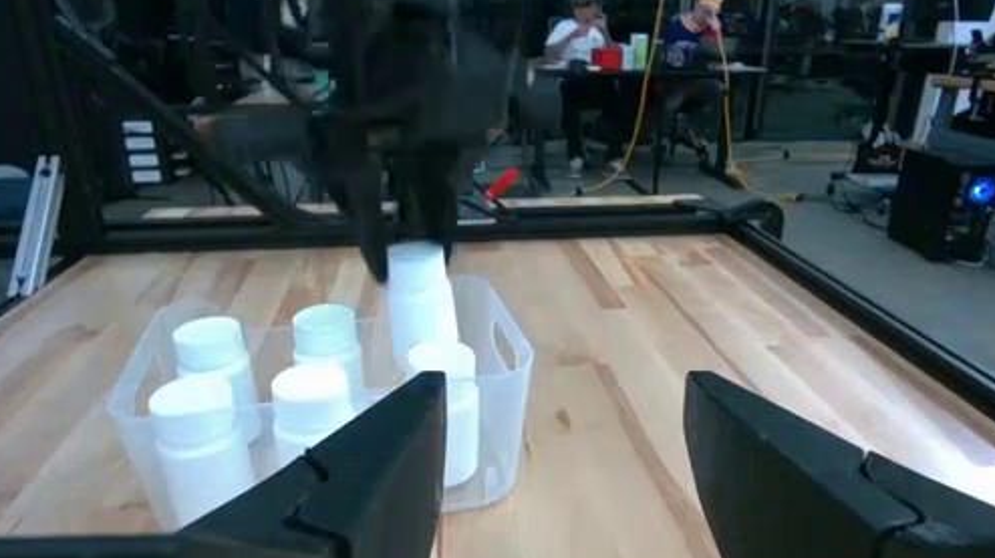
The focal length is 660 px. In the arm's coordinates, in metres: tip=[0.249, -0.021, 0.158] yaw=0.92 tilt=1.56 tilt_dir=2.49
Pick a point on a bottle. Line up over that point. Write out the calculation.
Bottle: pixel (202, 448)
Spot straight below the gripper: below the image
Offset right in the image ≈ -0.149 m
Offset up in the image ≈ 0.146 m
Image right, in the arm's axes = (cos(yaw), sin(yaw)) = (cos(0.92), sin(0.92)) = (0.606, 0.796)
Image up, in the arm's axes = (-sin(yaw), cos(yaw)) = (-0.796, 0.606)
Move = offset right × image right + offset up × image up = -0.149 × (0.606, 0.796) + 0.146 × (-0.796, 0.606) = (-0.207, -0.030) m
Target = tip + move = (0.249, -0.021) + (-0.207, -0.030) = (0.042, -0.051) m
Length of the move = √((-0.207)² + (-0.030)²) = 0.209 m
Lined up before moving (within 0.02 m)? 0.209 ≥ 0.02, so no
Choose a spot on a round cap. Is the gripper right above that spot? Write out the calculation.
Round cap: pixel (206, 339)
Spot straight below the gripper: below the image
Offset right in the image ≈ -0.151 m
Offset up in the image ≈ 0.172 m
Image right, in the arm's axes = (cos(yaw), sin(yaw)) = (cos(0.92), sin(0.92)) = (0.606, 0.796)
Image up, in the arm's axes = (-sin(yaw), cos(yaw)) = (-0.796, 0.606)
Move = offset right × image right + offset up × image up = -0.151 × (0.606, 0.796) + 0.172 × (-0.796, 0.606) = (-0.228, -0.016) m
Target = tip + move = (0.249, -0.021) + (-0.228, -0.016) = (0.021, -0.037) m
Length of the move = √((-0.228)² + (-0.016)²) = 0.229 m
Lined up (within 0.02 m)? 0.229 ≥ 0.02, so no
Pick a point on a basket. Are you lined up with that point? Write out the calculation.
Basket: pixel (488, 327)
Spot straight below the gripper: below the image
Offset right in the image ≈ -0.030 m
Offset up in the image ≈ 0.285 m
Image right, in the arm's axes = (cos(yaw), sin(yaw)) = (cos(0.92), sin(0.92)) = (0.606, 0.796)
Image up, in the arm's axes = (-sin(yaw), cos(yaw)) = (-0.796, 0.606)
Move = offset right × image right + offset up × image up = -0.030 × (0.606, 0.796) + 0.285 × (-0.796, 0.606) = (-0.245, 0.149) m
Target = tip + move = (0.249, -0.021) + (-0.245, 0.149) = (0.004, 0.128) m
Length of the move = √((-0.245)² + 0.149²) = 0.287 m
Lined up (within 0.02 m)? 0.287 ≥ 0.02, so no
